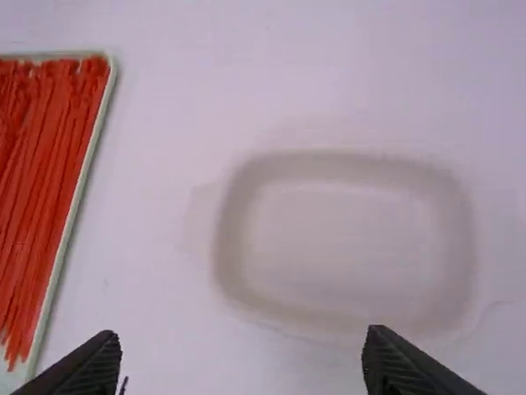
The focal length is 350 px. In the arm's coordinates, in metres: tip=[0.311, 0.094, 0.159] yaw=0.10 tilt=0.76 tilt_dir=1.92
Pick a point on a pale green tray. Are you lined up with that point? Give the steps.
Pale green tray: pixel (4, 380)
Where the gripper would land if lowered straight down: (302, 329)
Offset right in the picture ≈ -0.277 m
Offset up in the picture ≈ -0.045 m
Picture right, in the arm's axes = (cos(yaw), sin(yaw)) = (cos(0.10), sin(0.10)) = (0.995, 0.100)
Picture up, in the arm's axes = (-sin(yaw), cos(yaw)) = (-0.100, 0.995)
Move = offset right · picture right + offset up · picture up = -0.277 · (0.995, 0.100) + (-0.045) · (-0.100, 0.995) = (-0.271, -0.072) m
New position = tip + move = (0.311, 0.094) + (-0.271, -0.072) = (0.040, 0.022) m
Distance to move = √((-0.271)² + (-0.072)²) = 0.280 m
Lined up (within 0.02 m)? 0.280 ≥ 0.02, so no
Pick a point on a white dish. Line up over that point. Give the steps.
White dish: pixel (343, 243)
Where the gripper would land if lowered straight down: (302, 329)
Offset right in the picture ≈ 0.037 m
Offset up in the picture ≈ 0.069 m
Picture right, in the arm's axes = (cos(yaw), sin(yaw)) = (cos(0.10), sin(0.10)) = (0.995, 0.100)
Picture up, in the arm's axes = (-sin(yaw), cos(yaw)) = (-0.100, 0.995)
Move = offset right · picture right + offset up · picture up = 0.037 · (0.995, 0.100) + 0.069 · (-0.100, 0.995) = (0.030, 0.072) m
New position = tip + move = (0.311, 0.094) + (0.030, 0.072) = (0.341, 0.166) m
Distance to move = √(0.030² + 0.072²) = 0.078 m
Lined up before moving (within 0.02 m)? 0.078 ≥ 0.02, so no
